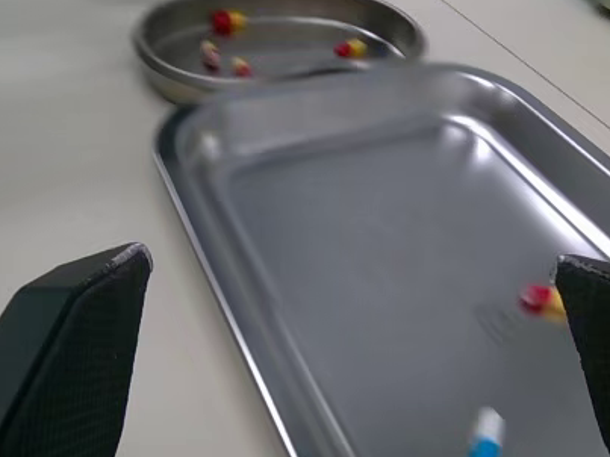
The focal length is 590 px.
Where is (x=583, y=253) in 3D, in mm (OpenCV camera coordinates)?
(130, 12, 274)

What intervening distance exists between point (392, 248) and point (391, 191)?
38mm

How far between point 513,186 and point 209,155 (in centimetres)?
15.5

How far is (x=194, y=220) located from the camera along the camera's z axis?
0.230 metres

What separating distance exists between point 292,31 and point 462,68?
11.9cm

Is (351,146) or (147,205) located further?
(351,146)

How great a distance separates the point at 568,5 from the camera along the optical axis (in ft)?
1.643

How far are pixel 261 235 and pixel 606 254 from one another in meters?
0.161

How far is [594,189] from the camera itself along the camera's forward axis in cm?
29.1

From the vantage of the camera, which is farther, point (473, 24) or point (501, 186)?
point (473, 24)

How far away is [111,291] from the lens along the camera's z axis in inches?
3.32

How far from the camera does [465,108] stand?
0.336 meters

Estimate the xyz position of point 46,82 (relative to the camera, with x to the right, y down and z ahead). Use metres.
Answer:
(-0.143, -0.081, 0.327)

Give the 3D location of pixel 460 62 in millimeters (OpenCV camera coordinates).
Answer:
(105, -112, 399)

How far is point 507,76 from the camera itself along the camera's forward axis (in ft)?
1.290

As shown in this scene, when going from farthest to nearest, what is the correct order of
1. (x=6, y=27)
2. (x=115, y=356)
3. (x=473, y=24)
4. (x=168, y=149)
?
(x=473, y=24) → (x=6, y=27) → (x=168, y=149) → (x=115, y=356)

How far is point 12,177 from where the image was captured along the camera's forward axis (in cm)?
27.0

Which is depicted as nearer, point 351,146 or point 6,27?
point 351,146

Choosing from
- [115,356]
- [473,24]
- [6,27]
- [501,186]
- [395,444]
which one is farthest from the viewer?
[473,24]

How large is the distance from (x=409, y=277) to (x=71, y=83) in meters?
0.215

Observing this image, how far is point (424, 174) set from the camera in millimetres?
301

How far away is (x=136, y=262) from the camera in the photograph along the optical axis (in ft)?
0.318
